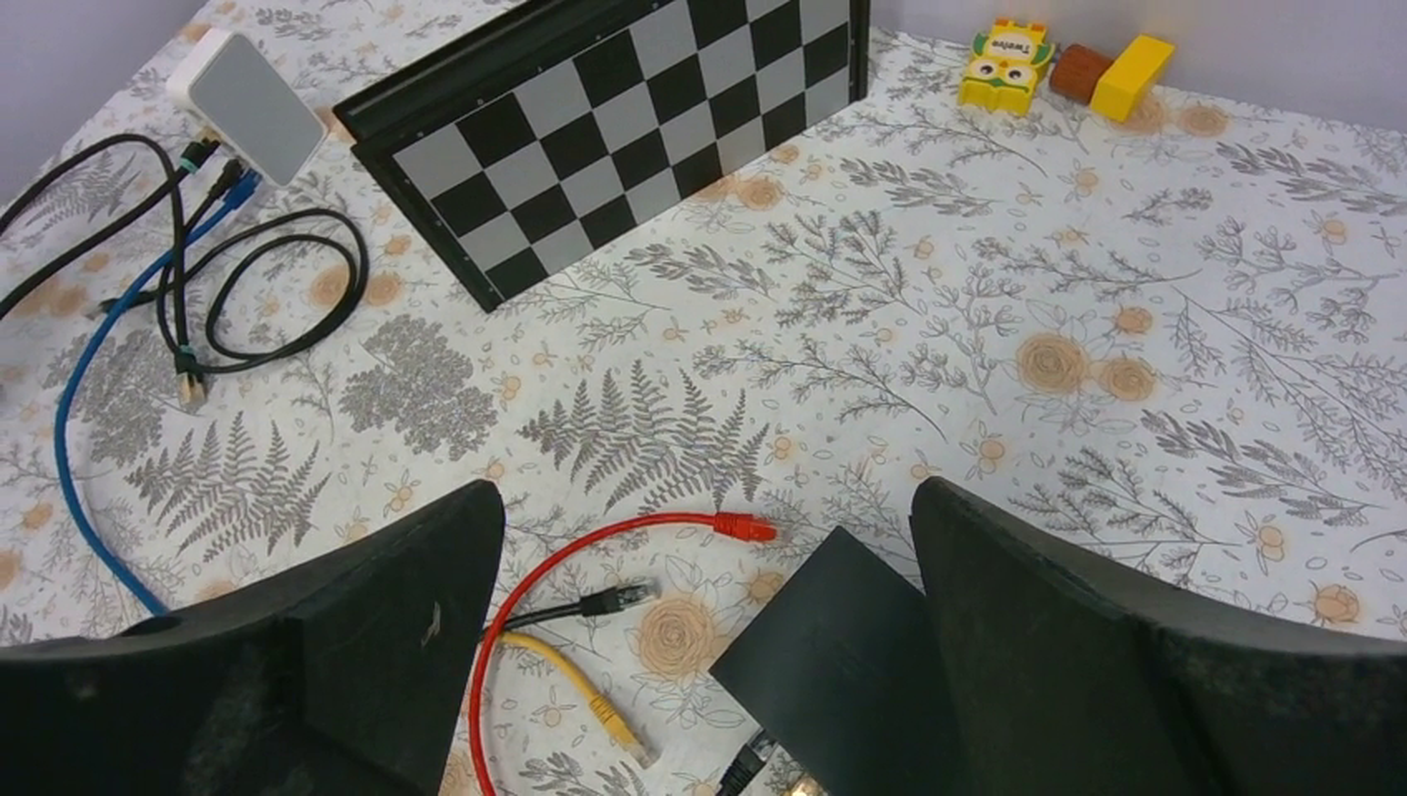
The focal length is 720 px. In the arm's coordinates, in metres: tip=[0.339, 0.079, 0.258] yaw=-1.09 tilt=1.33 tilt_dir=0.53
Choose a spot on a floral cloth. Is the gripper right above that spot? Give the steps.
Floral cloth: pixel (1052, 305)
Where the gripper would land: (788, 644)
Error right in the picture ≈ 0.166 m
Error up in the picture ≈ 0.194 m
Picture right, in the arm's axes = (cos(yaw), sin(yaw)) = (cos(-1.09), sin(-1.09)) = (0.462, -0.887)
Picture up, in the arm's axes = (-sin(yaw), cos(yaw)) = (0.887, 0.462)
Move = error right * picture right + error up * picture up = 0.166 * (0.462, -0.887) + 0.194 * (0.887, 0.462) = (0.249, -0.058) m
New position = tip + move = (0.339, 0.079) + (0.249, -0.058) = (0.588, 0.021) m
Length of the move = sqrt(0.249^2 + (-0.058)^2) = 0.256 m
Lined up (within 0.02 m)? 0.256 >= 0.02, so no
